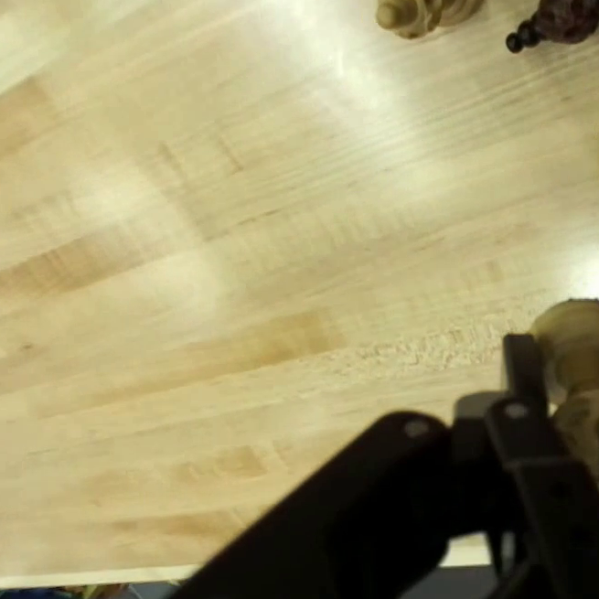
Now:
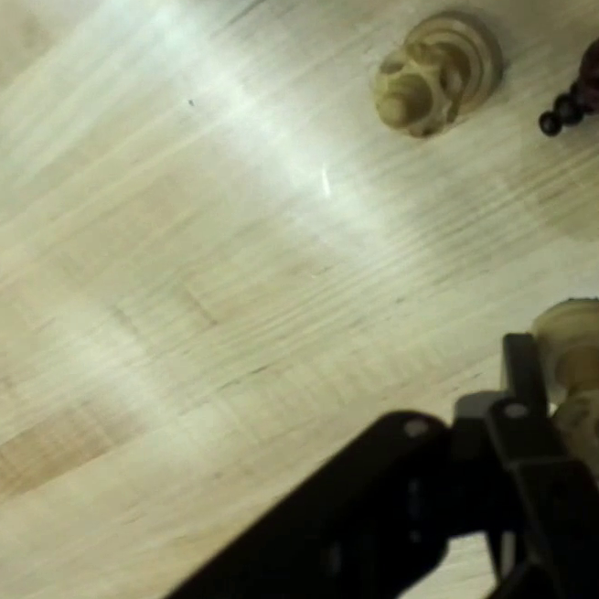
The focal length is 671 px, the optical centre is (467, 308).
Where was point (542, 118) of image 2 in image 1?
[509, 38]
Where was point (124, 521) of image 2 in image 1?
[151, 325]
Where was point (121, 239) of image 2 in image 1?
[173, 88]
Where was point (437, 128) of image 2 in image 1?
[422, 34]
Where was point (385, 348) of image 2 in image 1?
[372, 208]
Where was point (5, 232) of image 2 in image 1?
[80, 70]
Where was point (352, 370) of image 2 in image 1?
[344, 222]
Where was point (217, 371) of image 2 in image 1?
[238, 209]
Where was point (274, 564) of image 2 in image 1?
on the gripper
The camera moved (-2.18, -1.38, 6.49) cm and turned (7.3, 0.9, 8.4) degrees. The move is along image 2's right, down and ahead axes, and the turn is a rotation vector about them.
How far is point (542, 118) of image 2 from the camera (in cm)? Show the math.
Same point in image 1: (509, 38)
Lens distortion: small
With the camera's turn undone = (509, 38) rotated by (-7.3, -0.9, -8.4) degrees = (465, 131)
Shift in x = 465 − 542 = -77 px
Pixels from centre = 465 − 467 = -2 px
Depth = (focal length × move right − pixels from centre × move ahead) ÷ shift = (671 × (-2.18) − (-2) × 6.49) ÷ (-77) = (-1462.78 − (-12.98)) ÷ (-77) = -1449.8 ÷ (-77) = 18.8 cm
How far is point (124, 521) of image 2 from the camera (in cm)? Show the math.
Same point in image 1: (151, 325)
Lens distortion: small
With the camera's turn undone = (151, 325) rotated by (-7.3, -0.9, -8.4) degrees = (145, 460)
Shift in y = 460 − 521 = -61 px
Pixels from centre = 460 − 308 = 152 px
Depth = (focal length × move down − pixels from centre × move ahead) ÷ shift = (671 × (-1.38) − 152 × 6.49) ÷ (-61) = (-925.98 − 986.48) ÷ (-61) = -1912.46 ÷ (-61) = 31.4 cm
